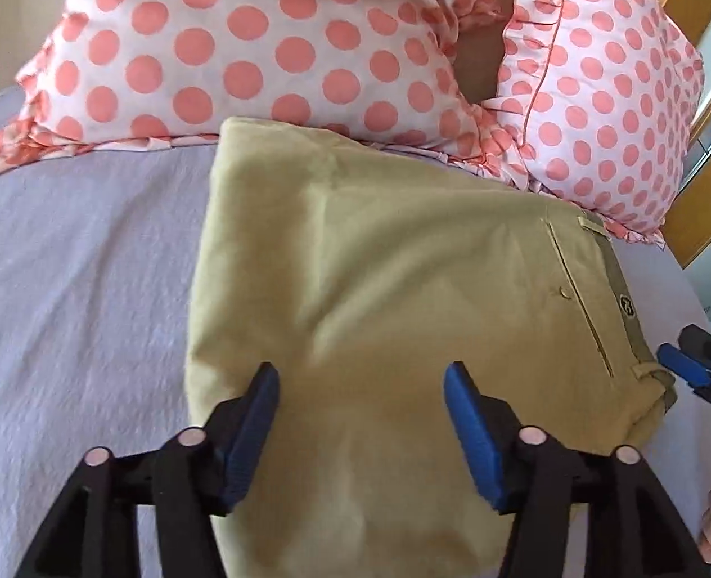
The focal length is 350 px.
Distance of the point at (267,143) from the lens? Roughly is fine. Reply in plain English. The camera is separated from the point at (267,143) by 18 cm.
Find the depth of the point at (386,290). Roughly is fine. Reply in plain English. The distance from the camera to the point at (386,290) is 16 cm.
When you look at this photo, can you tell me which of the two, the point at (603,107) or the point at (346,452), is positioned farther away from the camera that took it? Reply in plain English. Ranking the point at (603,107) and the point at (346,452) by depth, the farther comes out as the point at (603,107).
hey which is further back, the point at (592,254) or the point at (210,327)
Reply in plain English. In terms of distance to the camera, between the point at (592,254) and the point at (210,327) the larger belongs to the point at (592,254).
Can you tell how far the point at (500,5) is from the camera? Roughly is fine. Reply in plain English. From the viewpoint of this photo, the point at (500,5) is 28 cm away.
